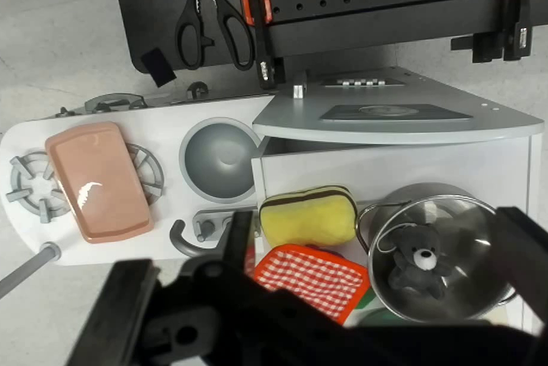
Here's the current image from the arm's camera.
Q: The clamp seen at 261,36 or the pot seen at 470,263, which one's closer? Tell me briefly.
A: It looks like the pot is nearer.
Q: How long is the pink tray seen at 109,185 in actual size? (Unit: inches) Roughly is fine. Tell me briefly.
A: close to 9 inches
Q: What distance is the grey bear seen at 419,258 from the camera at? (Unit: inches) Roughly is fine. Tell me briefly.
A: About 15 inches.
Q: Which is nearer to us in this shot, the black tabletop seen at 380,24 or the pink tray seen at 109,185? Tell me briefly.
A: The nearer one is the black tabletop.
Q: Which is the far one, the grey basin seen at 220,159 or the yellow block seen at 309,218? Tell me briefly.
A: The grey basin, by depth.
